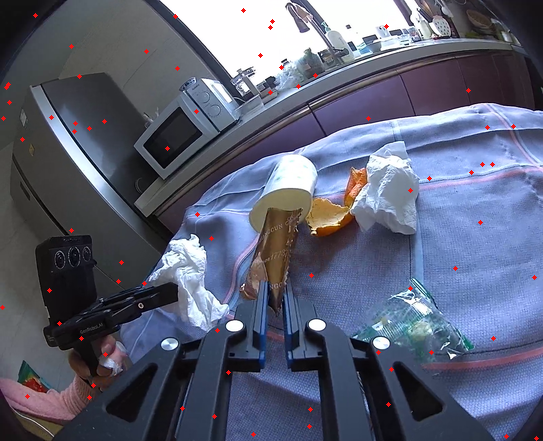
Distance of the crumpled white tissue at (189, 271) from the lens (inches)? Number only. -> 6.8
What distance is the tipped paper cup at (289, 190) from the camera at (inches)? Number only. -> 7.0
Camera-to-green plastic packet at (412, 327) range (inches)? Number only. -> 3.0
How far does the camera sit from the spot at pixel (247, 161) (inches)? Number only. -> 25.1
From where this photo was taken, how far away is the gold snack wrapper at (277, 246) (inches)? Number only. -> 4.7
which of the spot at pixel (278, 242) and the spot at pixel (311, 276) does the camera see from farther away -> spot at pixel (311, 276)
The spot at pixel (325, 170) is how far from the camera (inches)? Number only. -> 10.2
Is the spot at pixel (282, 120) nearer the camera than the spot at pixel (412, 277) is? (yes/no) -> No.
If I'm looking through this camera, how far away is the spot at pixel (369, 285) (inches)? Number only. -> 5.1
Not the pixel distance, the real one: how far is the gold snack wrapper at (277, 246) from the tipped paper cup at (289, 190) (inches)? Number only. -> 2.9
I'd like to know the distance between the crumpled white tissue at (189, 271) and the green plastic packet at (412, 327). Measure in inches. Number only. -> 6.8
